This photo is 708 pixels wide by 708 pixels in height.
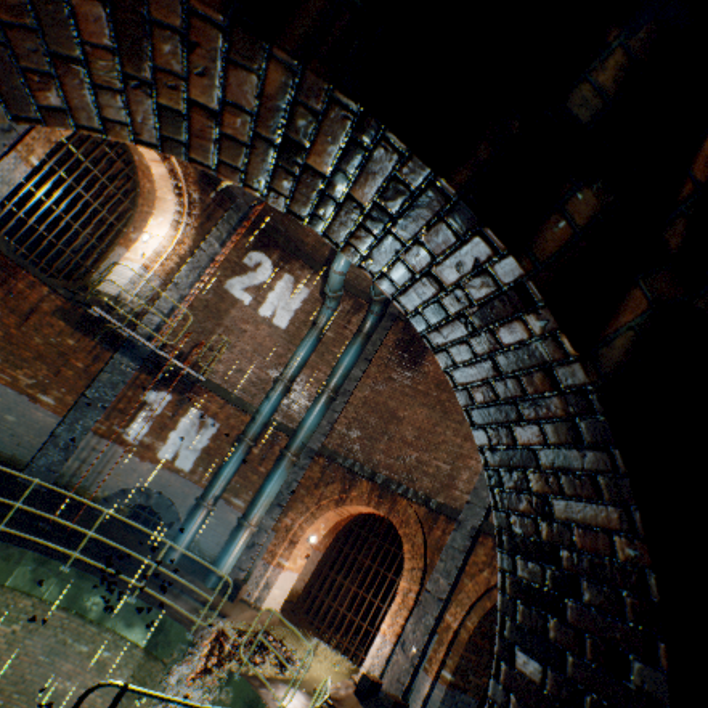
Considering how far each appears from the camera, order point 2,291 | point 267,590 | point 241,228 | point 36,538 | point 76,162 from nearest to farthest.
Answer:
point 36,538, point 2,291, point 267,590, point 241,228, point 76,162

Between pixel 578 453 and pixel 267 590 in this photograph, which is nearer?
pixel 578 453

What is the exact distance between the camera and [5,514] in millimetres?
11887

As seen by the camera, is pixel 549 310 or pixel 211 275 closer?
pixel 549 310

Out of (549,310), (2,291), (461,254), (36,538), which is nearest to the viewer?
(549,310)

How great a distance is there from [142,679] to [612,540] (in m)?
12.3

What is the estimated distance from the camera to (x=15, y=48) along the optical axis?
1.39m

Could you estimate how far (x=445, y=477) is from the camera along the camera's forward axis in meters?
13.7

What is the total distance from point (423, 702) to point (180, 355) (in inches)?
422

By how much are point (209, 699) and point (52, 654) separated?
335 centimetres

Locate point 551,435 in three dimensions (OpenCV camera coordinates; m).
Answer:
(0.60, 0.25, 1.49)

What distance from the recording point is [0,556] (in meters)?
10.3

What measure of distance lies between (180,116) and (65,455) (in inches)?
561

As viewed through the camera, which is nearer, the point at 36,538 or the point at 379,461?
the point at 36,538

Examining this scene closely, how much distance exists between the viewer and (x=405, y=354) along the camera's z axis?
16.2m

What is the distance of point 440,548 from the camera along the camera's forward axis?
12584mm

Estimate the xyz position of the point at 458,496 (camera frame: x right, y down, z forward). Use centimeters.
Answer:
(276, 373, 1309)

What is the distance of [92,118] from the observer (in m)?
1.65

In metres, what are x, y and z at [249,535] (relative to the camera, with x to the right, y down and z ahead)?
(-2.78, 4.96, 14.27)

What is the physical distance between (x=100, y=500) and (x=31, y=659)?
4.13 m

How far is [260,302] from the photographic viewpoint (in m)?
16.3

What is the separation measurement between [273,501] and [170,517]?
2.73 m

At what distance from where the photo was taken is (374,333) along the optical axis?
1644cm
